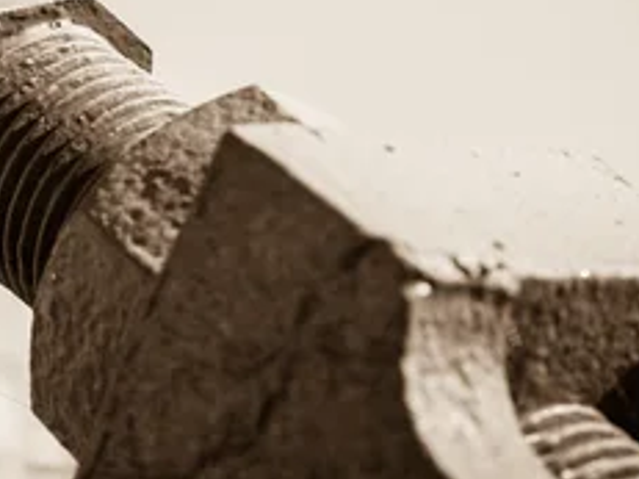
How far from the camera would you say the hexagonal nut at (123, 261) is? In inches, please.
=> 12.9in.
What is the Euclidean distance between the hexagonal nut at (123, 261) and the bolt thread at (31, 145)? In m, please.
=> 0.037m.
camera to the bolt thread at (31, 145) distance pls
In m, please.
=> 0.361m.
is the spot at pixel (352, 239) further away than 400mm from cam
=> No.
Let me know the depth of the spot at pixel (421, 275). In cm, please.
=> 29.4cm.
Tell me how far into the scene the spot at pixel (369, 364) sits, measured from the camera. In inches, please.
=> 11.6in.
